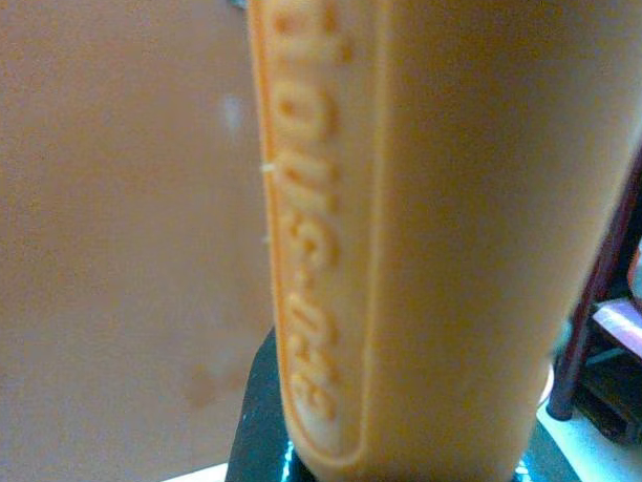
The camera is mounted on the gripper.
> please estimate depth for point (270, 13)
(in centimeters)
5.1
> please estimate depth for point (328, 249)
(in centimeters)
5.8
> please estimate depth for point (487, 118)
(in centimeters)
4.5
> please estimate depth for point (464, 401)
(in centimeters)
5.9
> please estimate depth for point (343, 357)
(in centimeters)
6.2
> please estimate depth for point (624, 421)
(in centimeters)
82.9
